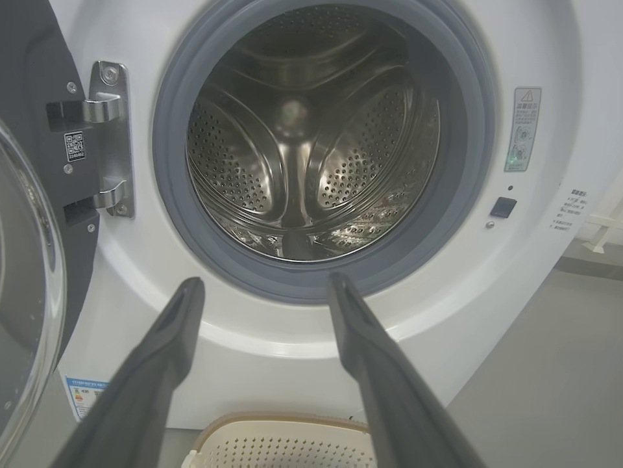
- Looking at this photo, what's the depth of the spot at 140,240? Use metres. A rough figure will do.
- Around 0.33 m.
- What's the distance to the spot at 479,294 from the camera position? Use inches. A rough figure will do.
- Its depth is about 16 in.
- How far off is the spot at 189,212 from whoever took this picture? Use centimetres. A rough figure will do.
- The spot at 189,212 sits about 32 cm away.
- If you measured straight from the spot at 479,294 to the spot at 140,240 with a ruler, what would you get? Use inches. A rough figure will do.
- About 16 in apart.
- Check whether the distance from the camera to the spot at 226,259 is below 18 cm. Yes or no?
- No
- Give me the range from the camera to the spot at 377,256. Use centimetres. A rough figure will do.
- Close to 41 cm.
